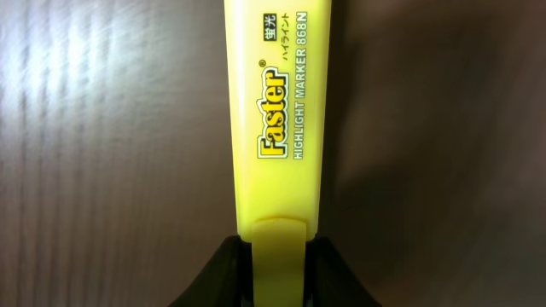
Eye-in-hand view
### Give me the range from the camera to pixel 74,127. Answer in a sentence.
Its depth is about 9.3 centimetres.

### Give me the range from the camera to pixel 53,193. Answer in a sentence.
Its depth is about 10.1 centimetres.

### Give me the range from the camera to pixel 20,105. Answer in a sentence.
Its depth is about 9.0 centimetres.

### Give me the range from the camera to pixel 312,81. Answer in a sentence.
Its depth is about 6.4 centimetres.

